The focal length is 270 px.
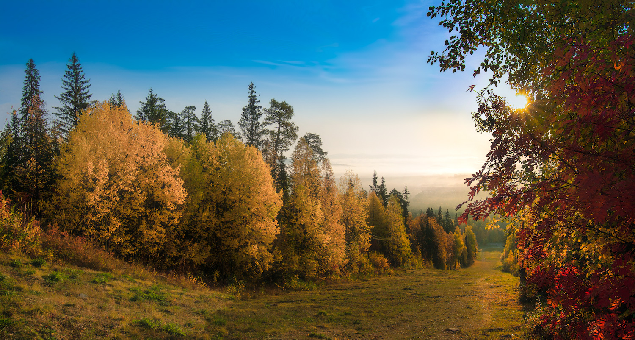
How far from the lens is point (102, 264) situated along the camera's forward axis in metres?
14.3

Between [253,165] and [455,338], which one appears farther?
[253,165]

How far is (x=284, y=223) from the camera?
87.5 ft

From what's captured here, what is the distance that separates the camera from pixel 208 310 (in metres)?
13.0

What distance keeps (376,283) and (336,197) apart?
412 inches

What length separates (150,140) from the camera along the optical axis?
19516 mm

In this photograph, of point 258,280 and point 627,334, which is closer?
point 627,334

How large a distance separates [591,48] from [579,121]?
0.85m

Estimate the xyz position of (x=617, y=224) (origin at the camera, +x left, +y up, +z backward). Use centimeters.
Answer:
(-313, -56, -277)

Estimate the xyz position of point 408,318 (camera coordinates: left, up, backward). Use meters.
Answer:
(-5.21, -8.51, -15.27)

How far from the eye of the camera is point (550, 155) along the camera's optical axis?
13.0 ft

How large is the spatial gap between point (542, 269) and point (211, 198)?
2186 centimetres

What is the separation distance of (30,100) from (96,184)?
100 ft

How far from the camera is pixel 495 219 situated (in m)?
4.83

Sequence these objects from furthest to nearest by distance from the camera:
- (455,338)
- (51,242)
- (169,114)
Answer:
(169,114) > (51,242) > (455,338)

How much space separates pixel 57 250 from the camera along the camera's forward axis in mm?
13562

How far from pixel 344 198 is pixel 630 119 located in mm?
32424

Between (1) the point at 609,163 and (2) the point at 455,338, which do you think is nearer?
(1) the point at 609,163

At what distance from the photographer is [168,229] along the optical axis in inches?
773

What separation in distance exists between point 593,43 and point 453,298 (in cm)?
2418

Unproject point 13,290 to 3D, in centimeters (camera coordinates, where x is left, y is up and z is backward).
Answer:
(961, -379, -841)

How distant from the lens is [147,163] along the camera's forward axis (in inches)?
741

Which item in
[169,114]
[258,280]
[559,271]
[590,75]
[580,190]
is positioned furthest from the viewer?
[169,114]
